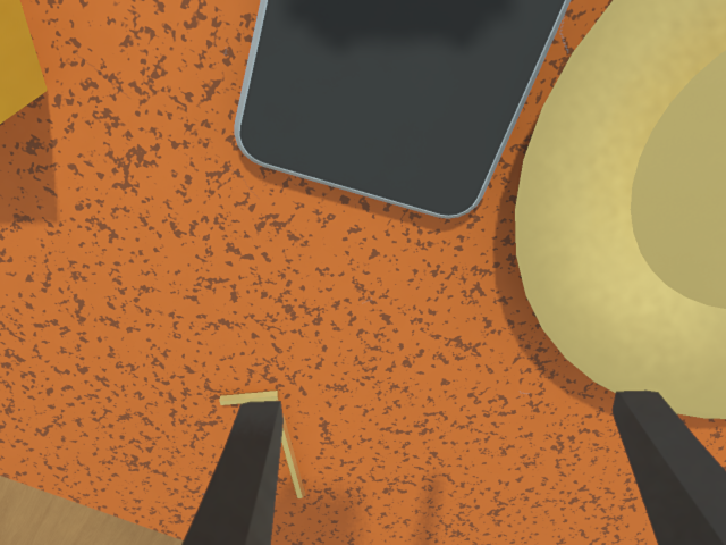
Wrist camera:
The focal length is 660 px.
Query: Side of the hex key located at (286, 441) with respect to the end effector: left or right?
Result: left
Query: I'm the arm. In my wrist camera, how far is the hex key located at (286, 441) above or below where I'm pointing (millimeters)? A rough figure will do.
Result: 127 down
Query: What's the left-right separation from the fingertips to the plate located at (701, 204) (millimeters)? A rough figure will do.
Result: 93 right
Query: Tell me how far into the scene the point at (598, 253) sits, measured from the camera. [millimeters] A rough figure will do. Just the number.
Result: 210
Query: Is the separation between the point at (680, 385) and the tool tip below 300 millimetres? Yes or no?
Result: Yes
